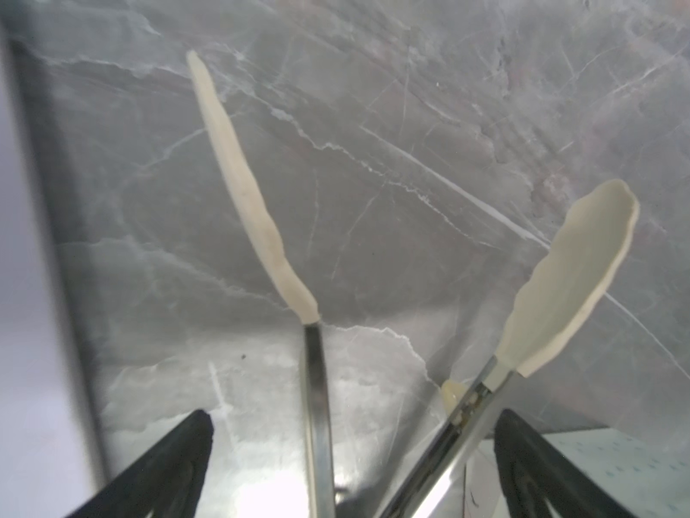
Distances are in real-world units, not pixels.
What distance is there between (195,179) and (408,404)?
0.512ft

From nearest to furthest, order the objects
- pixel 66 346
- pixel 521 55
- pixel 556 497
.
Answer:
1. pixel 556 497
2. pixel 66 346
3. pixel 521 55

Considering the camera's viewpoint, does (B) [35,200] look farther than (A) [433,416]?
No

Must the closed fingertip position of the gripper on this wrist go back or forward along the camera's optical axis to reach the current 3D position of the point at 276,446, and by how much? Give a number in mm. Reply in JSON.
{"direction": "forward", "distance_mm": 50}

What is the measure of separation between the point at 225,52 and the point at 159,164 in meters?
0.064

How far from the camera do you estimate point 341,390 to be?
15.1cm

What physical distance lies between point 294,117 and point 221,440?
0.156 metres

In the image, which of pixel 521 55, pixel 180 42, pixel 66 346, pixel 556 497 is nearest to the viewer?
pixel 556 497

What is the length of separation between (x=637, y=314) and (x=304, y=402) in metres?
0.231

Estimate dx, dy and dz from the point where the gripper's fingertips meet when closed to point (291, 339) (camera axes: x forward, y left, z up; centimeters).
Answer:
(5.5, 3.0, 1.4)

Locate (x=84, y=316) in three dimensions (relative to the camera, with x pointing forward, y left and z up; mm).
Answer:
(131, 115, -24)

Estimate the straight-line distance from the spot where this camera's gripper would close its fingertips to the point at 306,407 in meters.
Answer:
0.061

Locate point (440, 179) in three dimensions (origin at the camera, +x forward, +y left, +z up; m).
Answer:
(0.170, -0.057, 0.044)

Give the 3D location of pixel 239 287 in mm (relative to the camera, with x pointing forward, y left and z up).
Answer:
(145, 52, -13)

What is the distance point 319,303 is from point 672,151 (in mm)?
283

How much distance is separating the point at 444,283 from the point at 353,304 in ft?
0.182

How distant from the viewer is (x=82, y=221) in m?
0.134

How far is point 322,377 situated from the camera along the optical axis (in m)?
0.150

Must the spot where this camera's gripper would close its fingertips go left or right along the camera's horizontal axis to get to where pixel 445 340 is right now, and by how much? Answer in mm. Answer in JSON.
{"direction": "right", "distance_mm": 55}

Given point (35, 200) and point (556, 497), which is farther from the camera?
point (35, 200)

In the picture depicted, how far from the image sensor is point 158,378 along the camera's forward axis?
0.135m

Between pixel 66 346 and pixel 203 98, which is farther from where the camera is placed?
pixel 203 98

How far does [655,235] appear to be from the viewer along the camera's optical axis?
20.1 cm

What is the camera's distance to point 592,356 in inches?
7.23

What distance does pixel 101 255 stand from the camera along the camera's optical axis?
134mm

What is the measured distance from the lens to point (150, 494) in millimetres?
67

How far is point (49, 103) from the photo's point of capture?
13.4 cm
